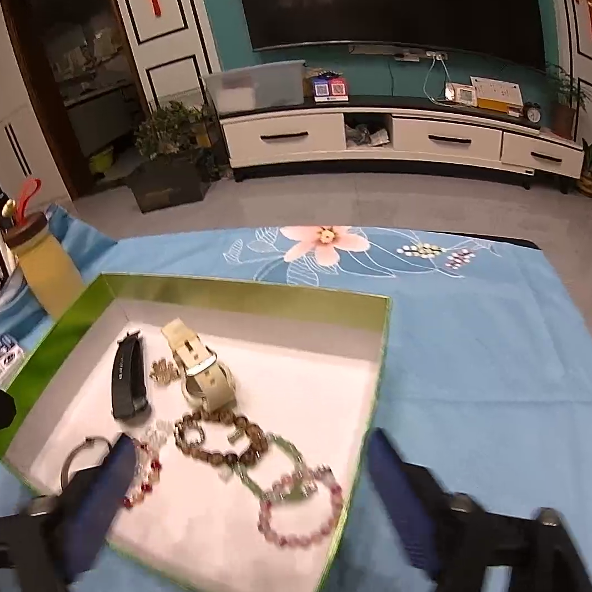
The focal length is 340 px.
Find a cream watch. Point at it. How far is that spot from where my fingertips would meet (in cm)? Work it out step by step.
Where the fingertips would meet: pixel (256, 438), depth ≈ 12.9 cm
Cream watch: pixel (207, 382), depth ≈ 23.4 cm
Forward = object depth - fingertip depth = 23.4 - 12.9 = 10.5 cm
Right of the fingertips ≈ -3.3 cm
Down from the fingertips ≈ -1.0 cm
Straight-line distance = √(forward² + right² + down²) = √(10.5² + (-3.3)² + (-1.0)²) = 11.1 cm
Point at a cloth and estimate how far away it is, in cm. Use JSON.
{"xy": [497, 395], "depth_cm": 22.4}
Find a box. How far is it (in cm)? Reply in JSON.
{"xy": [303, 352], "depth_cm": 28.9}
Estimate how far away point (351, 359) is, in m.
0.27
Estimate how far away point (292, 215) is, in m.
1.37
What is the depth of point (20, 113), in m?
1.64
